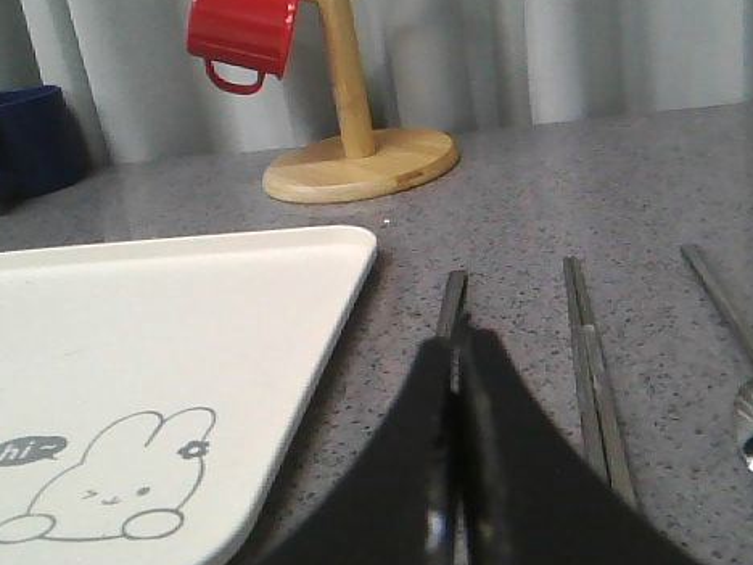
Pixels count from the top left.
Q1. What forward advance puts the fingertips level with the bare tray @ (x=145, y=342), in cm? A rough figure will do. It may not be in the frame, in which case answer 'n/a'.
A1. The forward distance from the fingertips along the gripper's axis to the bare tray @ (x=145, y=342) is 23 centimeters.

